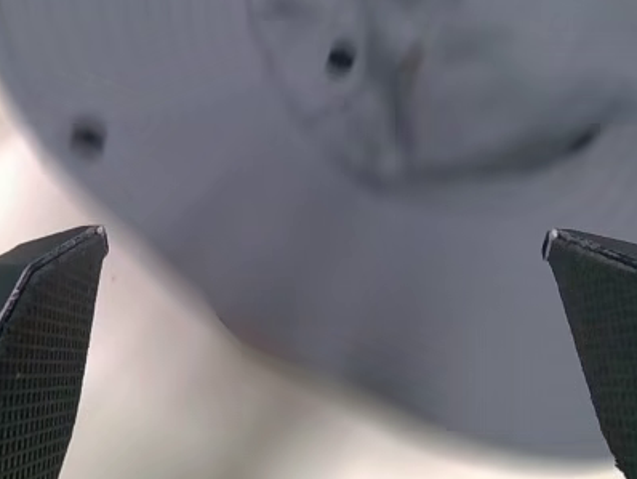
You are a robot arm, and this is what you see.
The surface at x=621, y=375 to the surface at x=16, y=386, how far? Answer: 7.6 centimeters
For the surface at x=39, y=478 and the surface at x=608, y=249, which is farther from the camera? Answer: the surface at x=608, y=249
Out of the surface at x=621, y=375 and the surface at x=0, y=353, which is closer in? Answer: the surface at x=0, y=353
